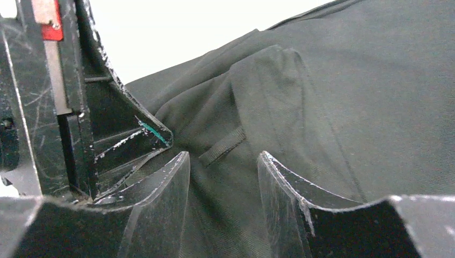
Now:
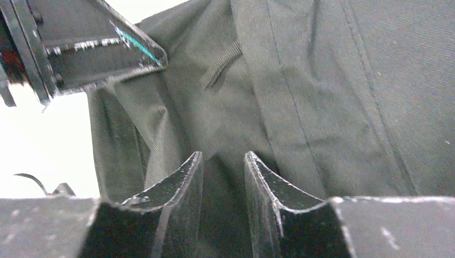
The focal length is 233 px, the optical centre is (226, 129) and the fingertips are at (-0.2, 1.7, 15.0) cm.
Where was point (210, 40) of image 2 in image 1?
[214, 123]
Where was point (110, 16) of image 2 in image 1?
[136, 112]
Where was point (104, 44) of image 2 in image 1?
[131, 137]
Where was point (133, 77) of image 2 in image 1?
[147, 160]
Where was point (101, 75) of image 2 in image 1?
[124, 165]
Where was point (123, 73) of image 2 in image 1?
[141, 160]
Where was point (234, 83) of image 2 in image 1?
[237, 162]
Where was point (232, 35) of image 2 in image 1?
[235, 121]
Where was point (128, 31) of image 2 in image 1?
[147, 122]
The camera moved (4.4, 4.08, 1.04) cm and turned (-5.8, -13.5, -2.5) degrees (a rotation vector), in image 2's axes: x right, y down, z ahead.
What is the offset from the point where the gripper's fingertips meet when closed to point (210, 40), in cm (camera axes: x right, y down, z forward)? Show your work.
In image 1: (214, 123)
Lens distortion: small
With the camera's turn undone = (214, 123) rotated by (5.8, 13.5, 2.5) degrees = (270, 100)
Disparity in x = 270 − 210 = 60 px
Pixels from centre = 270 − 226 = 44 px
Depth = (focal length × move right − pixels from centre × move ahead) / disparity = (233 × 4.4 − 44 × 1.04) / 60 = (1025.2 − 45.76) / 60 = 979.44 / 60 = 16.3 cm
Right of the camera = (x − centre x) × depth / focal length = (210 − 226) × 16.3 / 233 = -1.1 cm
Down from the camera = (y − centre y) × depth / focal length = (40 − 129) × 16.3 / 233 = -6.2 cm
Offset = (right, down, depth) − fingertips = (-1.1, -6.2, 16.3) − (-0.2, 1.7, 15.0) = (-0.9, -7.9, 1.3) cm
Is that point where the fingertips would close? no
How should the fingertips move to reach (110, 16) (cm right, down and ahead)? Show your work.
In image 1: (136, 112)
Lens distortion: small
With the camera's turn undone = (136, 112) rotated by (5.8, 13.5, 2.5) degrees = (195, 87)
Disparity in x = 195 − 110 = 85 px
Pixels from centre = 195 − 226 = -31 px
Depth = (focal length × move right − pixels from centre × move ahead) / disparity = (233 × 4.4 − (-31) × 1.04) / 85 = (1025.2 − (-32.24)) / 85 = 1057.44 / 85 = 12.4 cm
Right of the camera = (x − centre x) × depth / focal length = (110 − 226) × 12.4 / 233 = -6.2 cm
Down from the camera = (y − centre y) × depth / focal length = (16 − 129) × 12.4 / 233 = -6.0 cm
Offset = (right, down, depth) − fingertips = (-6.2, -6.0, 12.4) − (-0.2, 1.7, 15.0) = (-6.0, -7.7, -2.6) cm
Is that point where the fingertips would close? no
